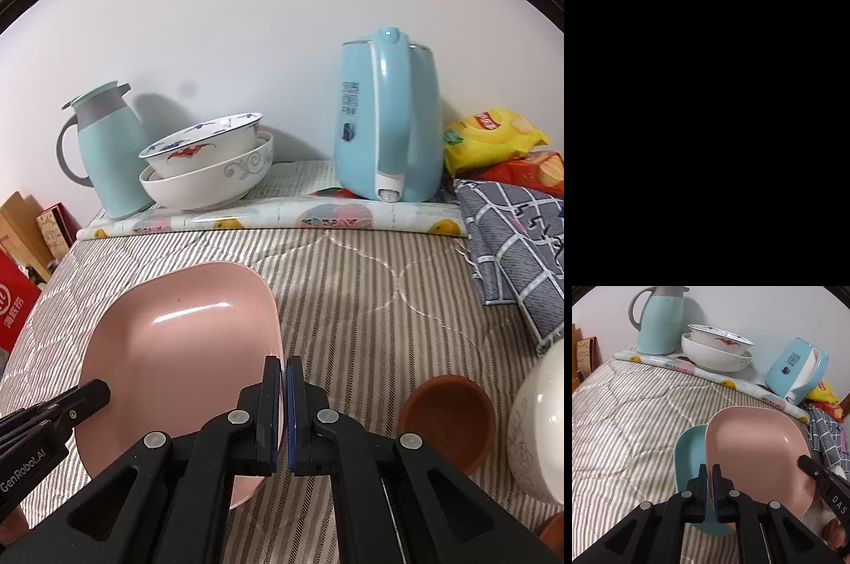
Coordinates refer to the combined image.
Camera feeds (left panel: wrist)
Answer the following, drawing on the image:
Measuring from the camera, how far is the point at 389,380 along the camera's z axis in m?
0.176

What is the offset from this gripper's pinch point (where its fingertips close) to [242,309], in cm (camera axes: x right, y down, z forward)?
(-2.6, -2.6, 3.9)

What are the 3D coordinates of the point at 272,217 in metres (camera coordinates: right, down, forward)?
(-0.011, -0.071, 0.289)

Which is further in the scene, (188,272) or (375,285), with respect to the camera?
(375,285)

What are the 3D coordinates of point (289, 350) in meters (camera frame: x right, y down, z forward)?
(0.006, 0.054, 0.206)

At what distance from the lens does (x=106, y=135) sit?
0.987 ft

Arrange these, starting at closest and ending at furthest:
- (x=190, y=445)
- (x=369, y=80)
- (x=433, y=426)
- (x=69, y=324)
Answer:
(x=190, y=445)
(x=433, y=426)
(x=369, y=80)
(x=69, y=324)

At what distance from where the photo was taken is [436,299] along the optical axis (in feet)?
0.695

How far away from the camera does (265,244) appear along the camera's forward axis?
0.955ft

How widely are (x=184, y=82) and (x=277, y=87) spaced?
0.160 meters

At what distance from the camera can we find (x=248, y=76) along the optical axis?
12.84 inches

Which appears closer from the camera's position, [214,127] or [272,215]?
[272,215]

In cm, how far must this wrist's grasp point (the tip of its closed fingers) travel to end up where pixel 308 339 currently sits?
8.6

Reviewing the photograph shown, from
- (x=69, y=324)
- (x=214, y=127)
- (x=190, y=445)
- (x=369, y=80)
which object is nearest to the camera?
(x=190, y=445)

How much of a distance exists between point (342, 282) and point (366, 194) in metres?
0.125

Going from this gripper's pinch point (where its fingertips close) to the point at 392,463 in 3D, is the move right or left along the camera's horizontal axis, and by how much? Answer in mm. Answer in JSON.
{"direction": "right", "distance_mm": 29}

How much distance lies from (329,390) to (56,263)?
0.787m

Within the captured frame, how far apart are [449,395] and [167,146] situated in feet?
1.528

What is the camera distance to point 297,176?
38.4 centimetres

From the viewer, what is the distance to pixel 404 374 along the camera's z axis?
176 millimetres

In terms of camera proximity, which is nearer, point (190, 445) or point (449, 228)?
point (190, 445)

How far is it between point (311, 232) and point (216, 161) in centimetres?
14.0

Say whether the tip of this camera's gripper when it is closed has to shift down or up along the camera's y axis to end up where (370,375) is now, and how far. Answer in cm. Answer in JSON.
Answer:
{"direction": "down", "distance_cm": 2.6}

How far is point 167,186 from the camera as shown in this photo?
10.93 inches

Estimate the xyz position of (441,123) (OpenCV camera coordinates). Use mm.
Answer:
(188, -191, 234)

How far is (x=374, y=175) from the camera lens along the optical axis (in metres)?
0.269

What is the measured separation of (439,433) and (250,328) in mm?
149
